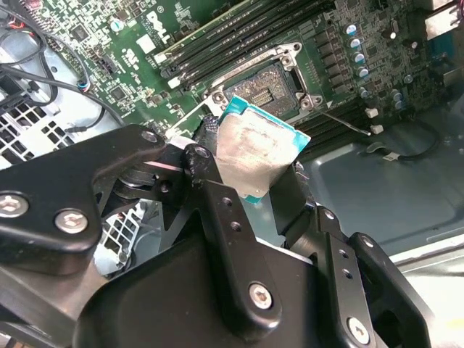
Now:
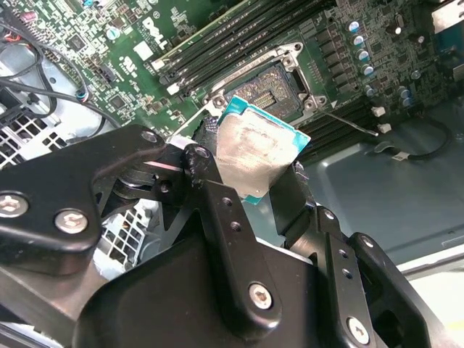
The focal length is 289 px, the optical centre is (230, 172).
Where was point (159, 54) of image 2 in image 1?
[162, 48]
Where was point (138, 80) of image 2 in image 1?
[140, 73]
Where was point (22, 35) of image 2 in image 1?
[26, 22]
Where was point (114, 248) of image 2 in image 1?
[109, 238]
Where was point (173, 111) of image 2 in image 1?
[173, 104]
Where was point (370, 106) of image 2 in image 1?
[364, 108]
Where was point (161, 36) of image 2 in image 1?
[164, 30]
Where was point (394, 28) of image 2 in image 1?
[389, 33]
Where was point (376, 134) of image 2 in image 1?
[369, 134]
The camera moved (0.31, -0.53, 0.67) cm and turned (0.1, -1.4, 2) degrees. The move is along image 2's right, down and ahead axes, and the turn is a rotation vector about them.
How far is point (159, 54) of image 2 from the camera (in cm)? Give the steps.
In image 1: (162, 48)
Lens distortion: small
Corrected for the turn = (162, 48) rotated by (-0.1, 1.4, -2) degrees = (165, 52)
Shift in x = 165 − 159 = 6 px, too small to triangulate
Depth ≈ 25.1 cm
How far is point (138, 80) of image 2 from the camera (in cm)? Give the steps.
In image 1: (140, 73)
Lens distortion: small
Corrected for the turn = (140, 73) rotated by (-0.1, 1.4, -2) degrees = (144, 77)
Shift in x = 144 − 138 = 6 px, too small to triangulate
Depth ≈ 26.5 cm
